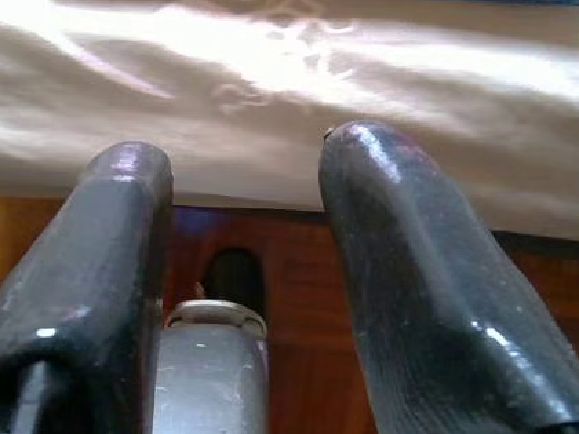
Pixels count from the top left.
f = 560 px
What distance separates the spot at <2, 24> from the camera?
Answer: approx. 0.217 m
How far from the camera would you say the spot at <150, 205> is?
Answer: approx. 0.072 m
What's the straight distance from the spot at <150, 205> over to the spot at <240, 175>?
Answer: approx. 0.181 m
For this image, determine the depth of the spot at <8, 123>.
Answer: approx. 0.239 m
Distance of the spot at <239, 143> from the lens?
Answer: approx. 0.244 m
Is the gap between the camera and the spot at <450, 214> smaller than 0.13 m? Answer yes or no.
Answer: yes
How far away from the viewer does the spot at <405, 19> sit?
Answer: approx. 0.221 m
